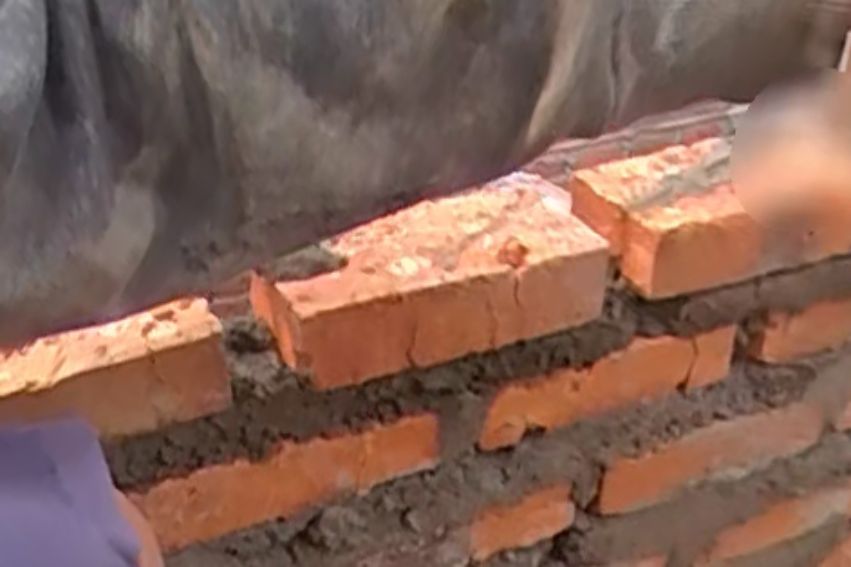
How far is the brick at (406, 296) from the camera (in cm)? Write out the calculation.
Edges: (267, 327), (602, 237)
Physical size ≈ 17.7 cm
Size in pixels = √((602 − 267)² + (327 − 237)²) = 347 px
Focal length ≈ 1040 px
Distance from the camera = focal length × physical size ÷ size in pixels = 1040 × 17.7 ÷ 347 = 53.0 cm
